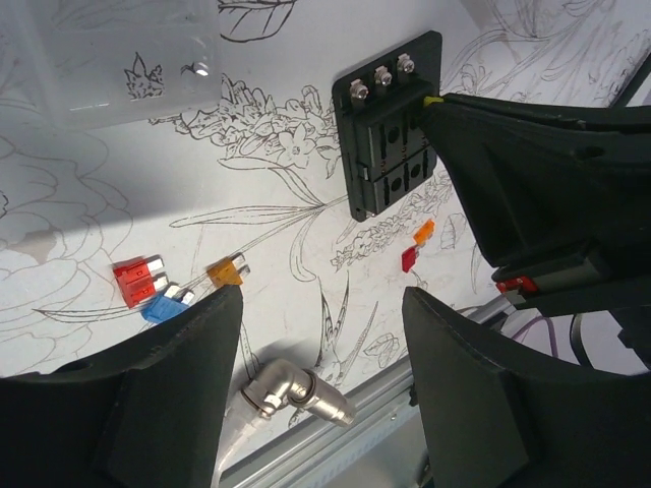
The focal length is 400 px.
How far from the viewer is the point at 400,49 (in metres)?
0.189

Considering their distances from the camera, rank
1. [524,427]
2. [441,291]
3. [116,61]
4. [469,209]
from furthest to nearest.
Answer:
[441,291] > [469,209] > [116,61] > [524,427]

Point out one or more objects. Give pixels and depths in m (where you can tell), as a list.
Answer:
- silver elbow fitting [289,392]: 0.253 m
- clear plastic cover [123,61]

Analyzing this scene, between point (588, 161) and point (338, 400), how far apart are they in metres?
0.214

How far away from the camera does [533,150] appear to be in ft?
0.494

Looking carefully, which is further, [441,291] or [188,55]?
[441,291]

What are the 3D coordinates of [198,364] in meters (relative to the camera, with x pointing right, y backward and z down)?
(-0.033, -0.102, 0.030)

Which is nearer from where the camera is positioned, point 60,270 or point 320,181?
point 60,270

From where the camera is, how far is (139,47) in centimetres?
12.2

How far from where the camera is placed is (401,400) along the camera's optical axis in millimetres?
476

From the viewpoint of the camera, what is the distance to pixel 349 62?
0.580 feet

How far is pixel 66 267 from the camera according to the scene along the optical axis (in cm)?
14.3

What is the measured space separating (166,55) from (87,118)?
0.105 ft

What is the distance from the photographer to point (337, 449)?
16.63 inches

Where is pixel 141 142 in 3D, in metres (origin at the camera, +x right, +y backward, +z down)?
(-0.064, -0.138, -0.036)

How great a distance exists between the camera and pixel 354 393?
0.385 meters

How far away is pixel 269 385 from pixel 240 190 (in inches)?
5.05

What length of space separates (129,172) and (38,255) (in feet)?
0.136
